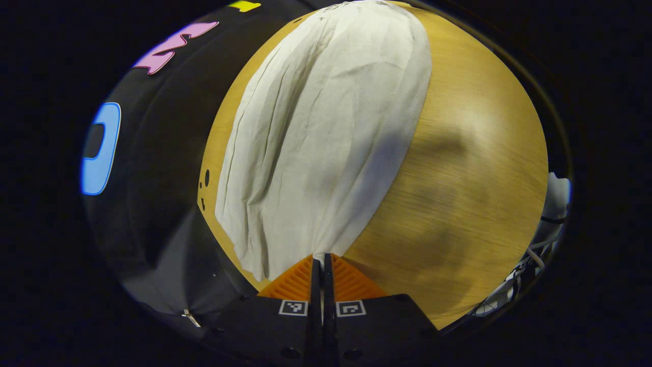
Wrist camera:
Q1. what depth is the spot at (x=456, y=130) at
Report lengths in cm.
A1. 8.7

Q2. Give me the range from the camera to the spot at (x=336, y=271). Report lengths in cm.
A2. 11.0

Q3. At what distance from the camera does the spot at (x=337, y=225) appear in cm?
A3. 13.4

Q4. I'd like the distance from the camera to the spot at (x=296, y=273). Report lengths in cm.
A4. 10.7

